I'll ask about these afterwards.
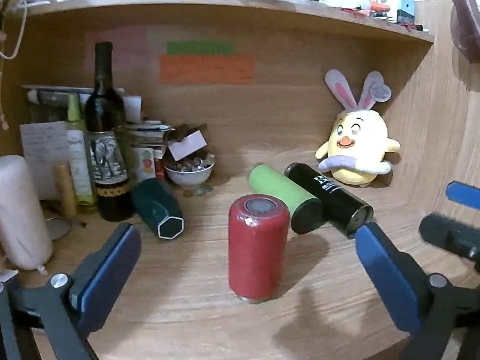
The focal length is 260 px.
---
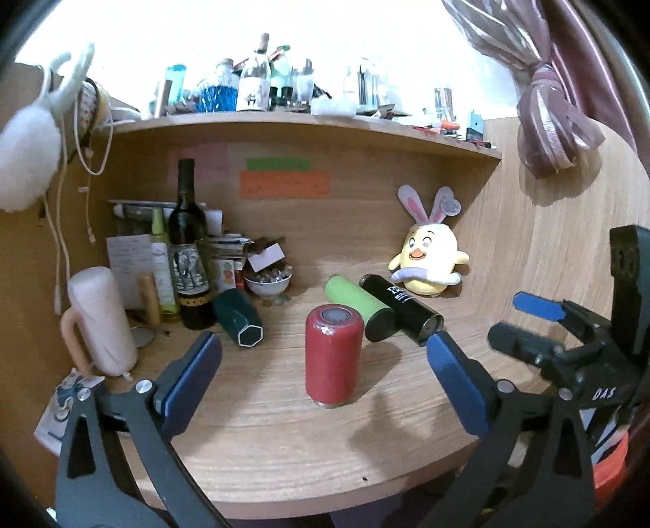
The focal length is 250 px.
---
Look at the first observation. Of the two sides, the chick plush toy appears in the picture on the right.
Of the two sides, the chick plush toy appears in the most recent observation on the right.
